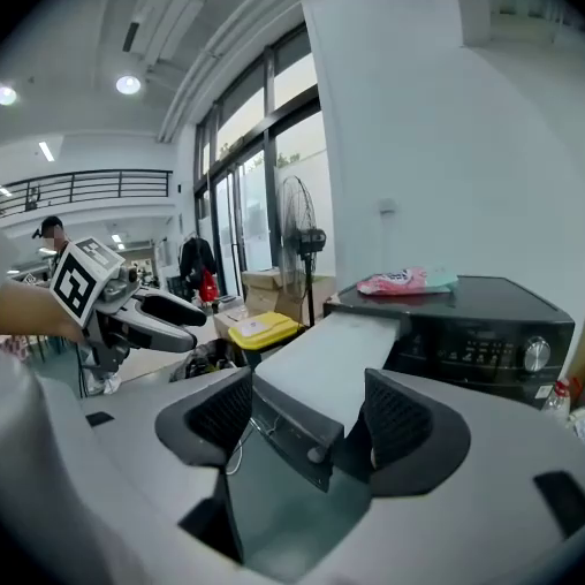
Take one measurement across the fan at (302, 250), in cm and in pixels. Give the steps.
Real size ≈ 25.8 cm
Endpoints: (281, 251), (320, 250)
Size in pixels = sqrt((320 - 281)^2 + (251 - 250)^2) = 39 px
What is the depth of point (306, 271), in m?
1.134
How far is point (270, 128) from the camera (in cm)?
162.8
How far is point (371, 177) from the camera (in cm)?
95.5
